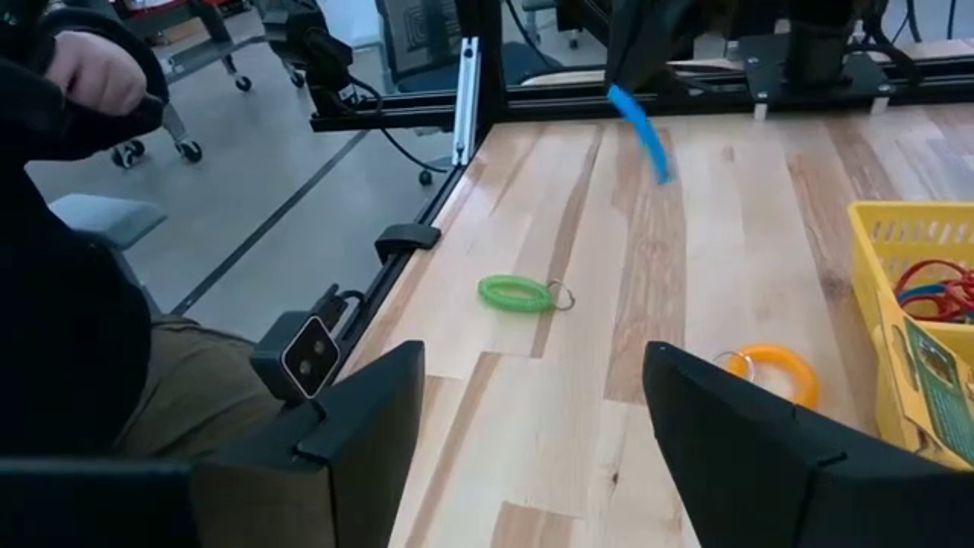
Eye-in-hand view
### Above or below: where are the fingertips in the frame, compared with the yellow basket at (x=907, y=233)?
below

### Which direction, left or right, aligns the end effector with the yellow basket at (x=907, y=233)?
right

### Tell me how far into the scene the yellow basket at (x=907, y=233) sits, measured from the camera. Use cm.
roughly 30.9 cm

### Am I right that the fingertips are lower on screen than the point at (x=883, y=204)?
yes

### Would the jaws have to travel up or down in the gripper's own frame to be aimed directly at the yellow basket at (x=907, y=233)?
down

